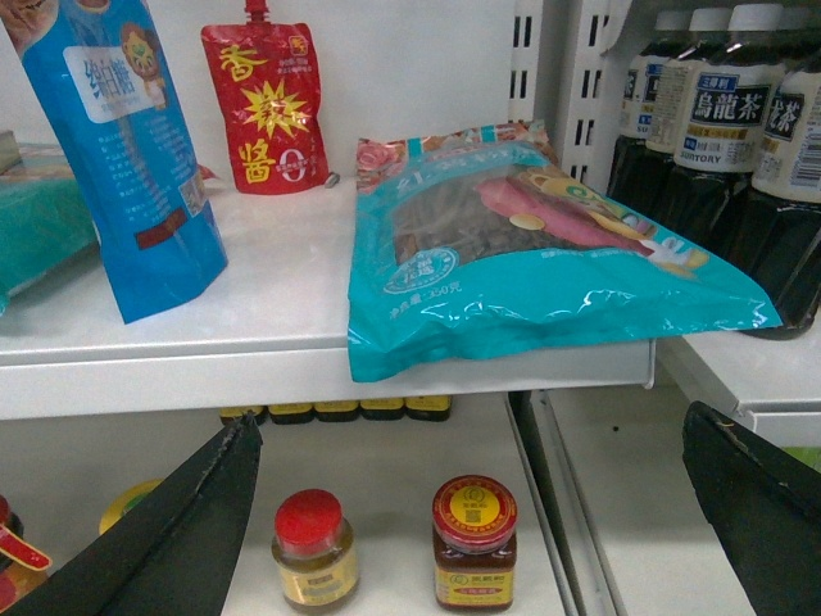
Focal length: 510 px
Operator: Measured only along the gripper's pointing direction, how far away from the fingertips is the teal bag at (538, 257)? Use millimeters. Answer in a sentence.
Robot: Along where the gripper points, the separation between its tips and the teal bag at (538, 257) is 168 mm.
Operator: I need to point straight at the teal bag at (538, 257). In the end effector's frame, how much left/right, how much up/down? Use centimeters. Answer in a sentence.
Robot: The sideways and vertical offset from the gripper's axis to the teal bag at (538, 257) is 5.2 cm right and 3.5 cm down.
